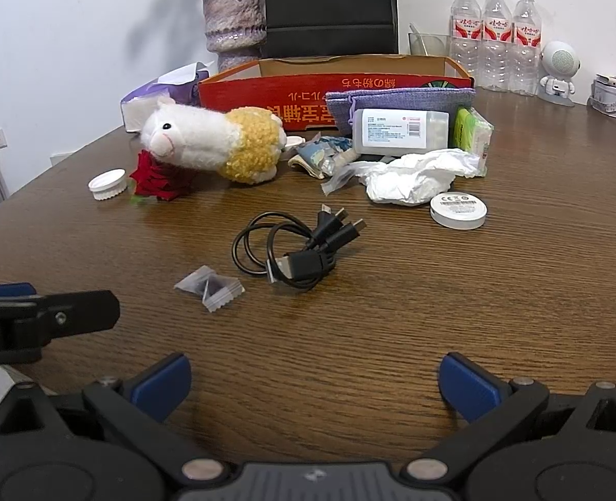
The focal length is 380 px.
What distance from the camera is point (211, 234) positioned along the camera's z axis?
0.264m

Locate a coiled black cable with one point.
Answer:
(295,249)

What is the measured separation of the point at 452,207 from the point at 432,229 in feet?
0.073

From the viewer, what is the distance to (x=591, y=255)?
206 mm

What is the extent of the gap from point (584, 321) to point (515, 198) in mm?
139

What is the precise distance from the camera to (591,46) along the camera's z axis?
0.559 m

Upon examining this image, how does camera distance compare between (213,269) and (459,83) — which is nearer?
(213,269)

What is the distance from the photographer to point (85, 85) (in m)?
0.980

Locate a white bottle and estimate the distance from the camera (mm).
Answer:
[398,130], 304 mm

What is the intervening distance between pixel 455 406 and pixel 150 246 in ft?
0.740

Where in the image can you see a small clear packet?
(211,290)

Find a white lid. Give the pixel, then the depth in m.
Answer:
(108, 184), 0.335 m

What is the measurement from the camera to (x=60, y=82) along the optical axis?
99.5 centimetres

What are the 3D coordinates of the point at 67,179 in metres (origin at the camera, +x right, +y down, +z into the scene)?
(-0.319, -0.098, 0.429)

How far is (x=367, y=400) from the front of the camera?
146 millimetres

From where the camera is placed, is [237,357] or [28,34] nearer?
[237,357]

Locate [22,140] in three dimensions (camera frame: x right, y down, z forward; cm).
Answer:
(-116.3, -46.3, 119.3)

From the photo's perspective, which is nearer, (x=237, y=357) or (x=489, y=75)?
(x=237, y=357)

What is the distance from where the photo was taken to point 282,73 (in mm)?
613

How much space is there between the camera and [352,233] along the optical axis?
0.698 ft

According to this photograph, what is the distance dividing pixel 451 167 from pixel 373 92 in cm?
13.0

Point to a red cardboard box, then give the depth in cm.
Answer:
(259,94), 42.2 cm

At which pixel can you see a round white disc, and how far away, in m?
(458,210), 0.244 m
